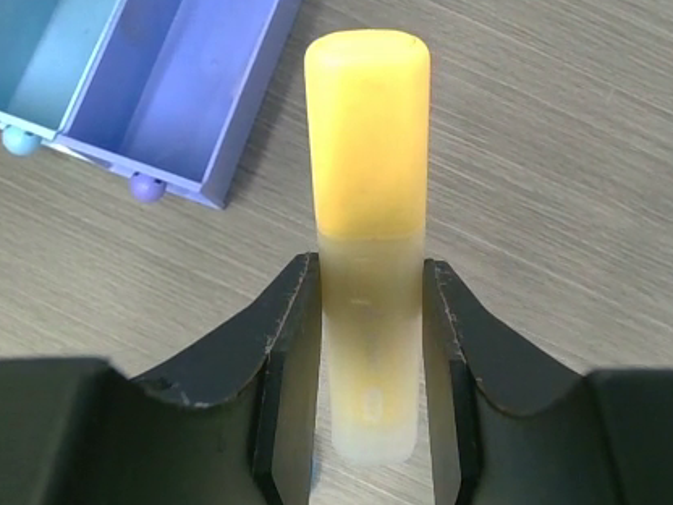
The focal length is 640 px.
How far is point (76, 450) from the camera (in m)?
0.037
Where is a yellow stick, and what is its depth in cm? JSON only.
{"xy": [366, 172], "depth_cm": 12.0}
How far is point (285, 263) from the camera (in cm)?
37.6
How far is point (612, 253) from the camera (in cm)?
38.6
